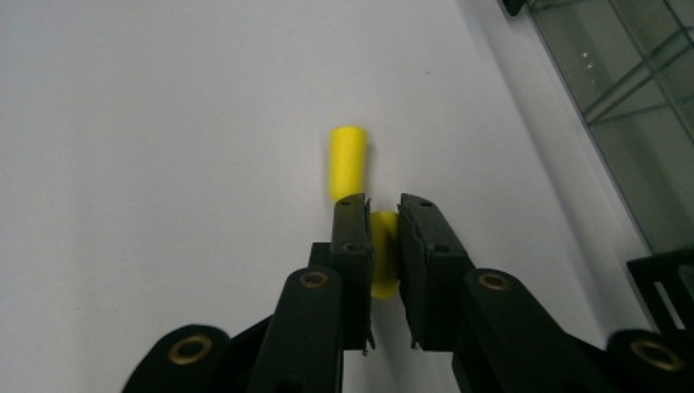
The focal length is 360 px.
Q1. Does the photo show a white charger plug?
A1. No.

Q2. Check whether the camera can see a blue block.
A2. No.

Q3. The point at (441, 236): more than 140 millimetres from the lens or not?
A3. No.

